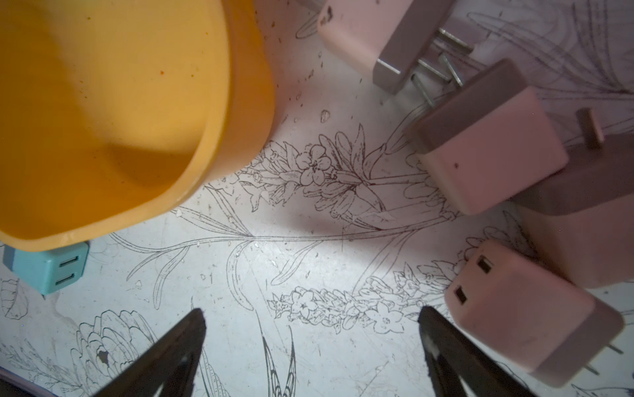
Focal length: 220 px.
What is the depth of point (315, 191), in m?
0.134
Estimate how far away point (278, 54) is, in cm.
12.6
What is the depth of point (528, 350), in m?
0.094
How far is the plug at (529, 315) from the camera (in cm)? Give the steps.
Real size ≈ 3.8 cm
Edge pixels: (503, 356), (556, 276)
Size in the image = √((556 − 503)² + (356 − 276)²) = 96 px
Distance from the camera = focal length × real size / size in the image = 220 × 3.8 / 96 = 8.7 cm
